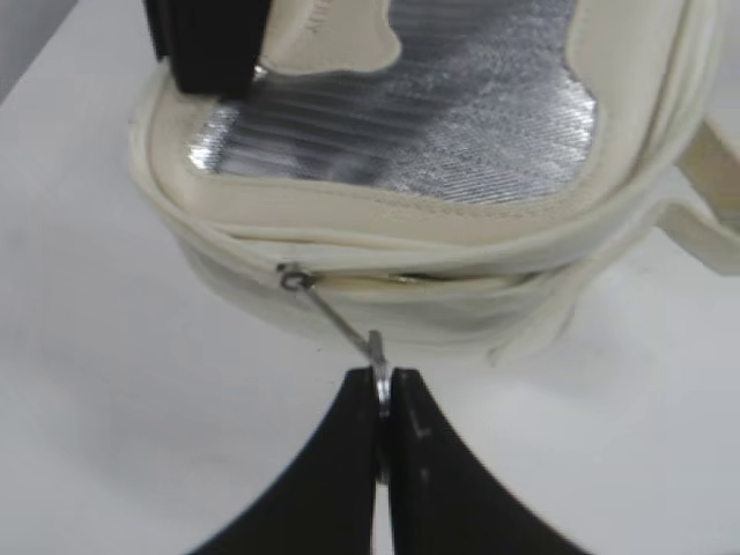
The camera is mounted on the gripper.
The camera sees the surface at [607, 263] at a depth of 27.0 centimetres.
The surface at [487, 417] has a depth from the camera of 25.4 centimetres.
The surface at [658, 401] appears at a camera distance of 24.4 centimetres.
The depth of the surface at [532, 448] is 24.6 centimetres.
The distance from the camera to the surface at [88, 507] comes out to 27.3 centimetres.
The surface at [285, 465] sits 26.3 centimetres from the camera.
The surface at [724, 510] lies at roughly 22.4 centimetres from the camera.
